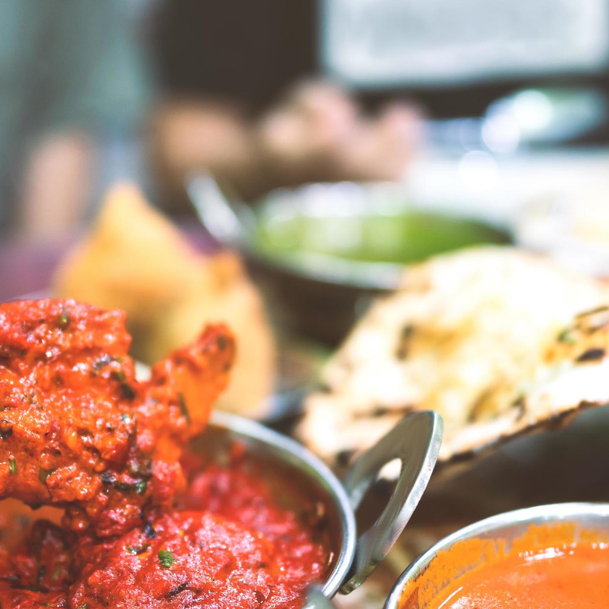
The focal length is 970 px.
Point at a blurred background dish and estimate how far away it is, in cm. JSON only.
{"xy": [345, 249], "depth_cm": 50.7}
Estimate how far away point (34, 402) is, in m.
0.23
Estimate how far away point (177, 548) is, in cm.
22.9
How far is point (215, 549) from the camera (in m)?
0.23
